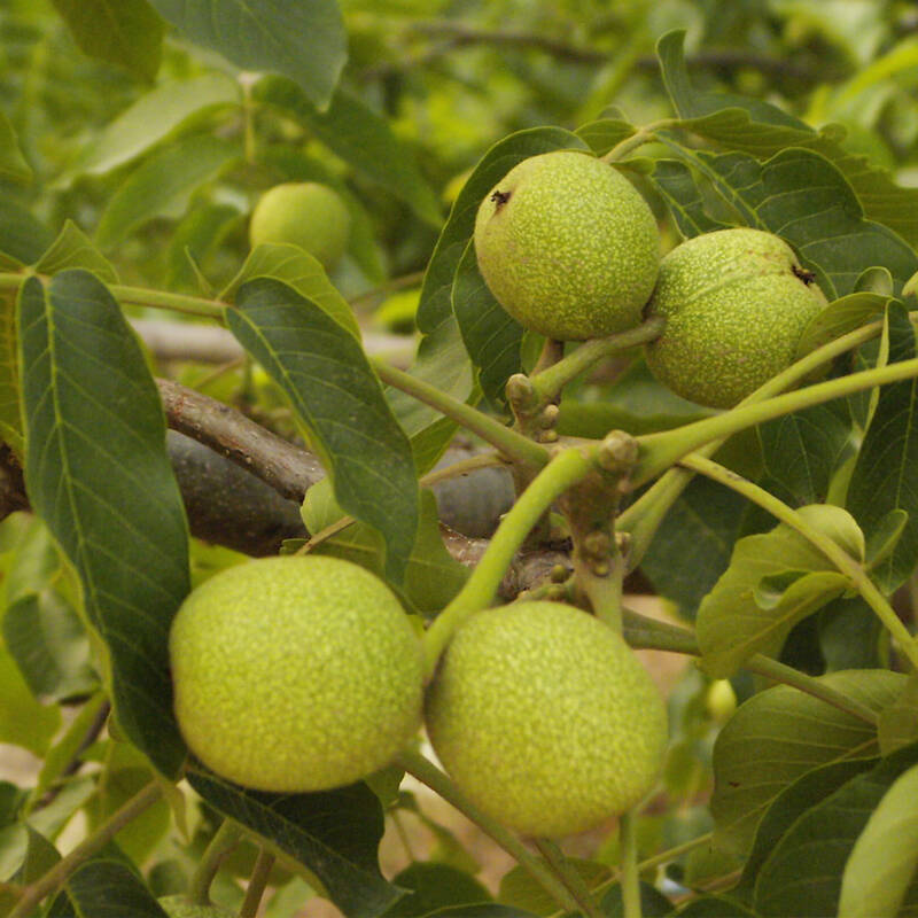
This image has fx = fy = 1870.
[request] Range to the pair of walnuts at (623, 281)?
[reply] about 0.452 m
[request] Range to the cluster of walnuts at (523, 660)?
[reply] about 0.364 m
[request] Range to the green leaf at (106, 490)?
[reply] about 0.385 m
